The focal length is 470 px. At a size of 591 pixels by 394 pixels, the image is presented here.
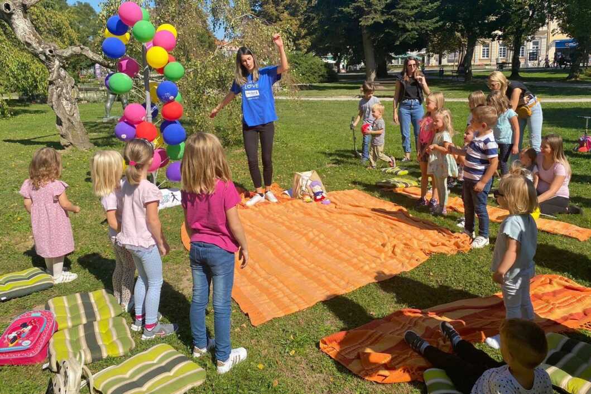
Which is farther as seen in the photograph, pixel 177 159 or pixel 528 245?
pixel 177 159

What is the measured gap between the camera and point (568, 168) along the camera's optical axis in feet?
20.2

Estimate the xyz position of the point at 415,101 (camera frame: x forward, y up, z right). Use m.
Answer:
(8.96, 1.81, 2.27)

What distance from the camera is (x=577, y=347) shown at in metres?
3.38

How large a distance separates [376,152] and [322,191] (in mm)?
2407

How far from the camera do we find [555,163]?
6.11 metres

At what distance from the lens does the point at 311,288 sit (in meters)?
4.67

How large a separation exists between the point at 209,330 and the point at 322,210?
128 inches

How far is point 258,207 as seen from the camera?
716 centimetres

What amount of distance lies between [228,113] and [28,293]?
7723mm

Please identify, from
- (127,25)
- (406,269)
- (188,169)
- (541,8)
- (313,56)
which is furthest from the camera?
(313,56)

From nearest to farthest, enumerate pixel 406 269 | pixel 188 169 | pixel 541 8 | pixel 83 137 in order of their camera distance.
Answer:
pixel 188 169, pixel 406 269, pixel 83 137, pixel 541 8

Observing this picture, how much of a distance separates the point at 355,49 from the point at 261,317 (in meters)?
37.0

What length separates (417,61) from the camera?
8.62 metres

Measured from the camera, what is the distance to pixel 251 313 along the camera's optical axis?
4.23 m

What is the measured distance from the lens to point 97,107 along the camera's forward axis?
24.8m

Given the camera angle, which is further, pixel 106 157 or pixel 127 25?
pixel 127 25

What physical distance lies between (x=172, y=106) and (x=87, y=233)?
2125 mm

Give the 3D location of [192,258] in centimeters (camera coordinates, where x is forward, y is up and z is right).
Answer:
(330, -43, -72)

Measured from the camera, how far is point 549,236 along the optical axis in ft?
18.8

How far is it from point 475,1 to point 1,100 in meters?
29.9

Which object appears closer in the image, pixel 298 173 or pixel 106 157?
pixel 106 157

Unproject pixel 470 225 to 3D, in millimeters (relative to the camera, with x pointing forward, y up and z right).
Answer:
(5676, -345, 2102)
